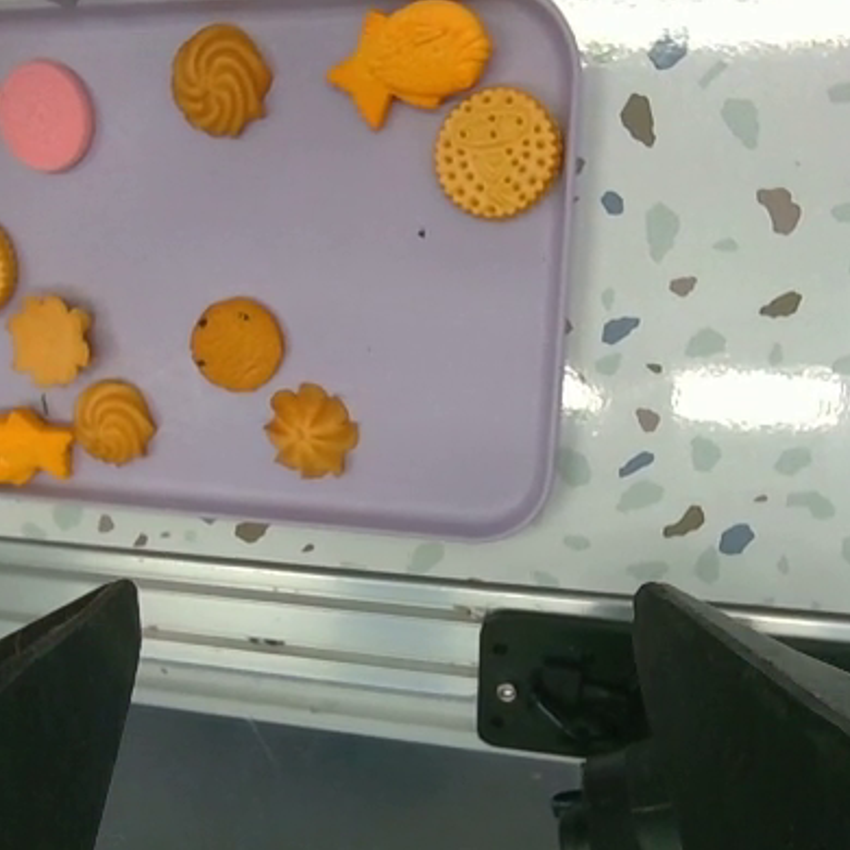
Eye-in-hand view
Which side of the pink cookie do I nudge, left or right, so it ends up closer to the middle of the image? left
To keep the pink cookie in view, which half of the photo should you cover, the right or left? right
